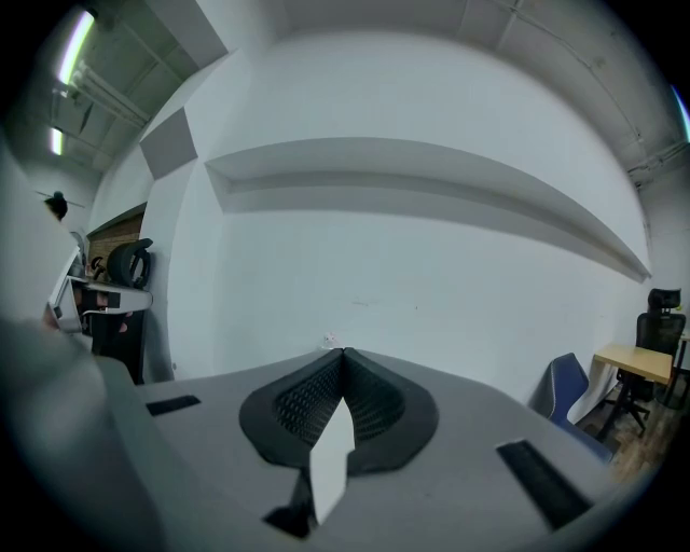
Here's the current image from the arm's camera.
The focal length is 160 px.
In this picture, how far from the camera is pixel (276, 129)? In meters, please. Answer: Roughly 0.34 meters from the viewpoint.
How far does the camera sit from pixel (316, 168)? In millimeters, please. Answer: Depth: 455 millimeters.
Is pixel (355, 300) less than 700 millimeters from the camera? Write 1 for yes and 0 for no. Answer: 1
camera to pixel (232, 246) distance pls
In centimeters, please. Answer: Depth: 51 centimeters.
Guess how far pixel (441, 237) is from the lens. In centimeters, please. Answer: 43 centimeters or so.
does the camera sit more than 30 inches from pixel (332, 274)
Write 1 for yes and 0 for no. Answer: 0
